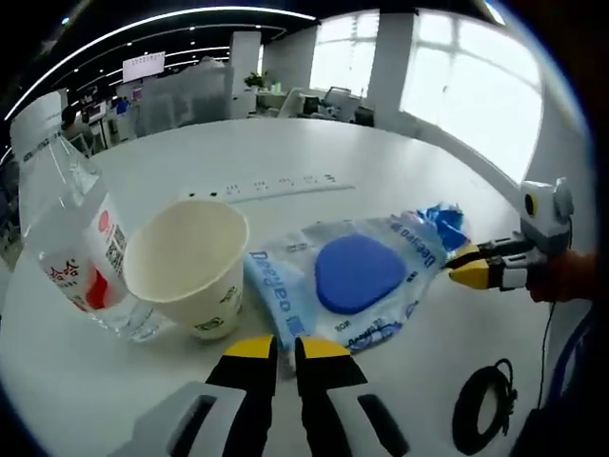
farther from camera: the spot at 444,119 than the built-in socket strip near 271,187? Yes.
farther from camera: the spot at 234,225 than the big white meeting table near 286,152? No.
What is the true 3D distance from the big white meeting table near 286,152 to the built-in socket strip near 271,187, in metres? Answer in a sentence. In the real scene, the big white meeting table near 286,152 and the built-in socket strip near 271,187 are separated by 0.139 metres, point to point.
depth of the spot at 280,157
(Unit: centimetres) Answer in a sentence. The z-distance from the camera to the spot at 280,157 is 36.6 centimetres.
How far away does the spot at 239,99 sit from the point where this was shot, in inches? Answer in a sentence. From where the picture was taken, the spot at 239,99 is about 83.0 inches away.
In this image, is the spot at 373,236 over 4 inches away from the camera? Yes.
